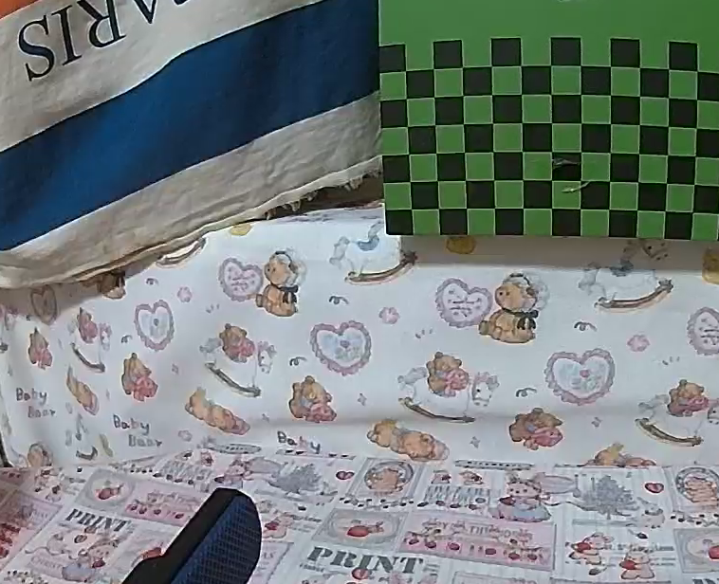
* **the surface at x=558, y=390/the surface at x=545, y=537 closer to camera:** The surface at x=545, y=537.
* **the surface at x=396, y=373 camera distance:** 32.2 cm.
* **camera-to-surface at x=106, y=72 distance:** 31.2 cm.
